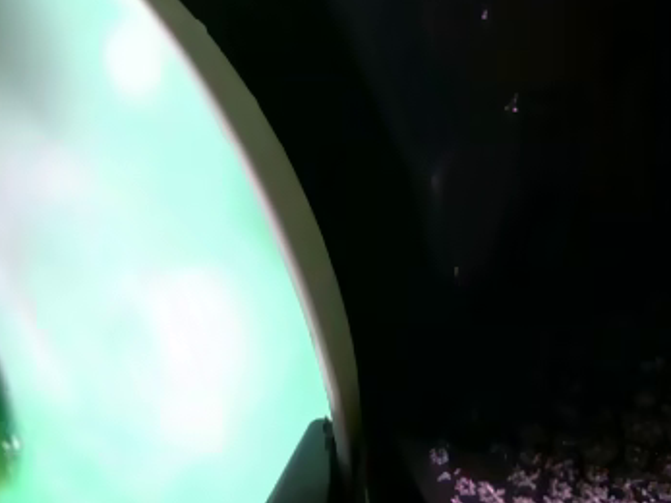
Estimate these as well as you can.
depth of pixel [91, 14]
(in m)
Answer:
0.103 m
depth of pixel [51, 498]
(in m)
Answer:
0.161 m
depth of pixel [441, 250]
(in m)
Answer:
0.088 m
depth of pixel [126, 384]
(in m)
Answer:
0.133 m
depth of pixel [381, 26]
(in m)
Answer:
0.083 m
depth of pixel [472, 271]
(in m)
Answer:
0.087 m
